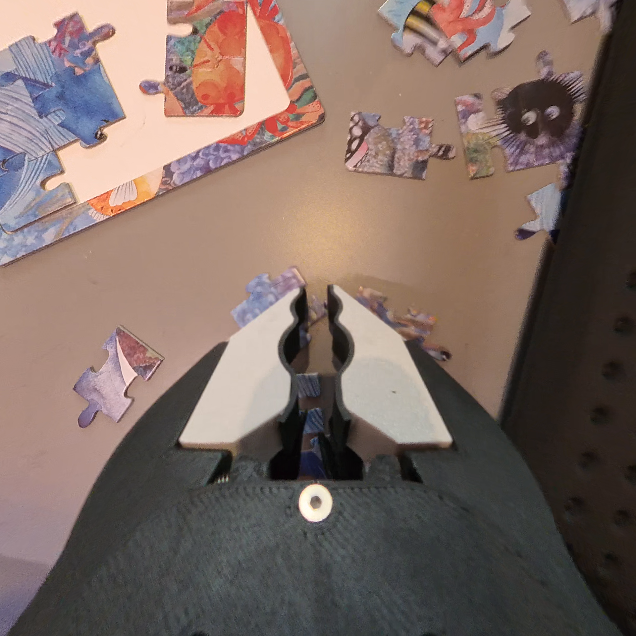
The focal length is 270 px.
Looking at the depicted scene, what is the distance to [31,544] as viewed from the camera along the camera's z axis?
0.523ft

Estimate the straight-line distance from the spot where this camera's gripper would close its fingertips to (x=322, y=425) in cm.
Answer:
7.7

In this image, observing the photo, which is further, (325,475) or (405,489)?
(325,475)

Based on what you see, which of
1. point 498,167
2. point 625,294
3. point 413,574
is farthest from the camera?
point 498,167

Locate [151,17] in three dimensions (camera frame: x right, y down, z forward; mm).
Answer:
(-98, -177, 157)

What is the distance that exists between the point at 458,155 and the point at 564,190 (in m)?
0.06

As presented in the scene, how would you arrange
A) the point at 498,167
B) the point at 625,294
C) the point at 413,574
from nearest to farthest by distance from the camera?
the point at 413,574, the point at 625,294, the point at 498,167

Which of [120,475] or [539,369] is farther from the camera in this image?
[539,369]

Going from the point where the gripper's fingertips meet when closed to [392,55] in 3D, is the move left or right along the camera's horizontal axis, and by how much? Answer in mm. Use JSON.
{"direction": "right", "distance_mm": 43}

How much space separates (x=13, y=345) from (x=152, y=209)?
0.12 m

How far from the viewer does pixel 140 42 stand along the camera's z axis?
157 mm

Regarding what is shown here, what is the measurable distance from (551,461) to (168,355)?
207 millimetres

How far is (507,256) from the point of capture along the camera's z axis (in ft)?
0.49

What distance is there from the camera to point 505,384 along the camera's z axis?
0.15m

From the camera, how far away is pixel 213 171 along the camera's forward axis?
15.6cm

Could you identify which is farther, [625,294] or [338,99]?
[338,99]

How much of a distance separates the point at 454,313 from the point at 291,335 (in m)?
0.10

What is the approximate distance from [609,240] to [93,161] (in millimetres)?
280

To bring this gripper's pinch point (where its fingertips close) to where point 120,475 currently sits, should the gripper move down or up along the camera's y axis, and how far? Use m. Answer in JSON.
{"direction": "down", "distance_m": 0.049}

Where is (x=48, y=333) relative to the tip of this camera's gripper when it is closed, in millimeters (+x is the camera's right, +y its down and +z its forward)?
(-161, 25, 8)

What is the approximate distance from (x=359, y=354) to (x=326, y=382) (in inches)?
2.73

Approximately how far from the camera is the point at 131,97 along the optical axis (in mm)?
158

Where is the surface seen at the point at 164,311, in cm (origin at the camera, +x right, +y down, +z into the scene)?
(-9.1, -0.4, 15.7)

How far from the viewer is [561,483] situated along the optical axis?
127 millimetres

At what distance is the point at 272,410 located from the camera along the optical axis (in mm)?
71

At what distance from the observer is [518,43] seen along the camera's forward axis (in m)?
0.15

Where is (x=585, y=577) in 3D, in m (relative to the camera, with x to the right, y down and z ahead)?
(0.126, 0.122, 0.125)
